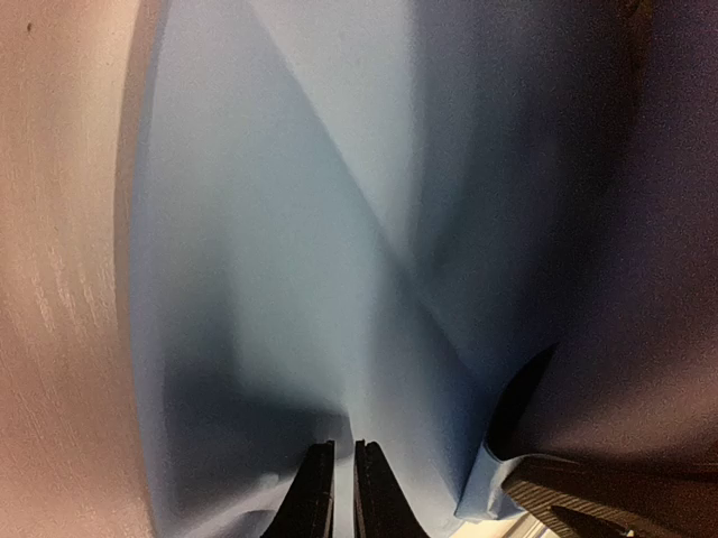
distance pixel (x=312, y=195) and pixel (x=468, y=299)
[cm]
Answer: 6.7 cm.
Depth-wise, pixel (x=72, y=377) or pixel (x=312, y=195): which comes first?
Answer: Pixel (x=72, y=377).
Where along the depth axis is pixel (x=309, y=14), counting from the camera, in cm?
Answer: 6.5 cm.
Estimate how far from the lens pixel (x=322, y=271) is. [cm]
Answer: 8.2 cm.
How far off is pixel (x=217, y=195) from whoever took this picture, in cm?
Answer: 6.5 cm.
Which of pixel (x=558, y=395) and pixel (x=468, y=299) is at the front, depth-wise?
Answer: Pixel (x=558, y=395).
